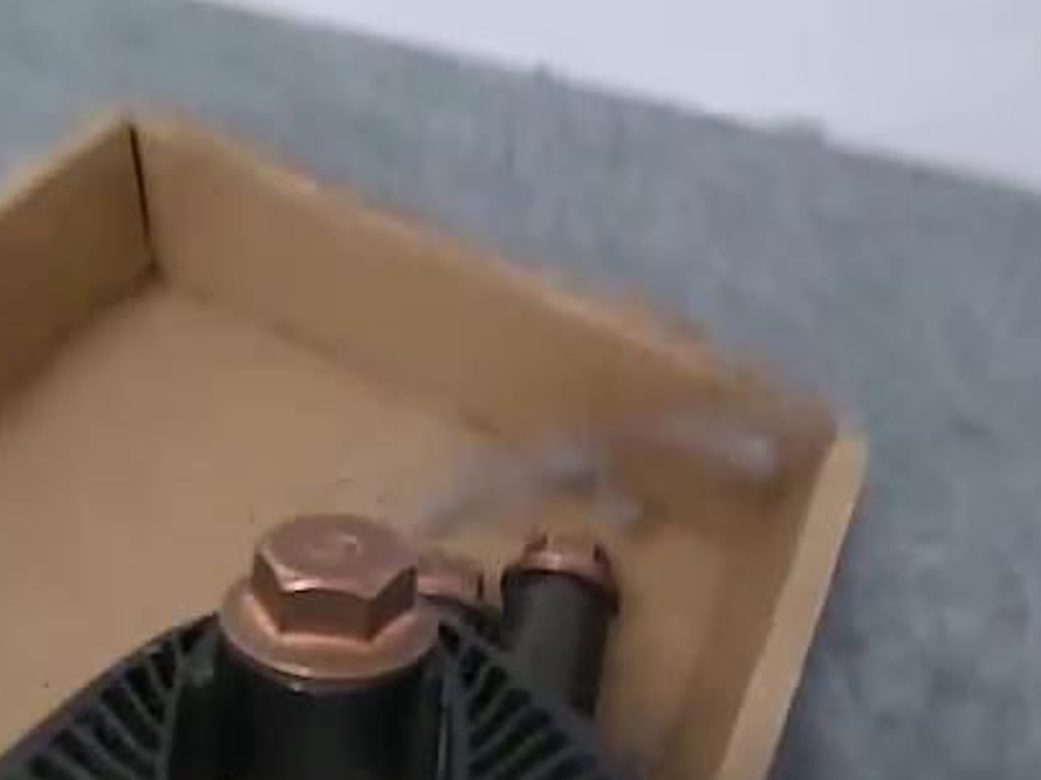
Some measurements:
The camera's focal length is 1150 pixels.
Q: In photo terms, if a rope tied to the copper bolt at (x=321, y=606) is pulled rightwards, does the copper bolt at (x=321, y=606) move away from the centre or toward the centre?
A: toward the centre
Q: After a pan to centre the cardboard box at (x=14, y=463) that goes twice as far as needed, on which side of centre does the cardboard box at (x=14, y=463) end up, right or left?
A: right
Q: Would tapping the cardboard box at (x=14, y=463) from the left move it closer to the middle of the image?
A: yes
